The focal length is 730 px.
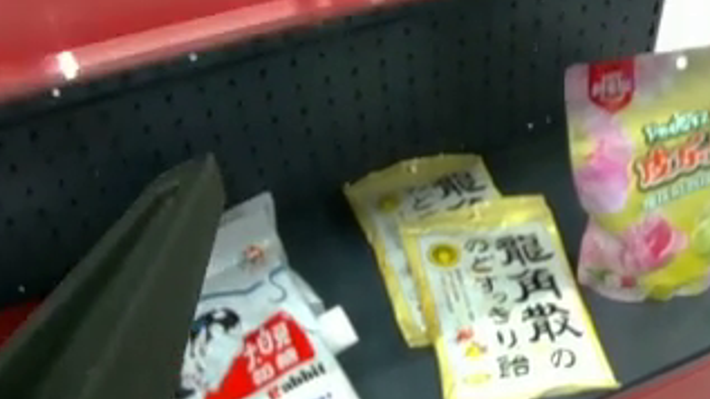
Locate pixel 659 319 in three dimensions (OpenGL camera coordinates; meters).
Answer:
(0.243, -0.097, -0.559)

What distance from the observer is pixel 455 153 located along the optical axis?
71.1 cm

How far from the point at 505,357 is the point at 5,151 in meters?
0.396

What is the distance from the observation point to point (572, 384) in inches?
20.42

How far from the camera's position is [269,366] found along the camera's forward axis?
53.0cm

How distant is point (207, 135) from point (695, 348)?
16.69 inches

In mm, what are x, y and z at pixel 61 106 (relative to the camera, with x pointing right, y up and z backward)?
(-210, 67, -566)

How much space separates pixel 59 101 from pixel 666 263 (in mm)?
469

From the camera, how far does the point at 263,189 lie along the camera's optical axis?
669 mm

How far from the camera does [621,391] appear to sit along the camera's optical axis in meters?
0.522

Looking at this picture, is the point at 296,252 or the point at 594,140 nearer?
the point at 594,140

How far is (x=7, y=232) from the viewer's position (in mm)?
615

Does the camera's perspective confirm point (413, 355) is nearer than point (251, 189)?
Yes

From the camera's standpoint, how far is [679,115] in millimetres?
493

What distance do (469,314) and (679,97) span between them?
0.222 metres

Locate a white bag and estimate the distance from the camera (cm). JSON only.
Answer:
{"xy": [267, 386], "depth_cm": 52.3}

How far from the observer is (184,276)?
0.365 feet
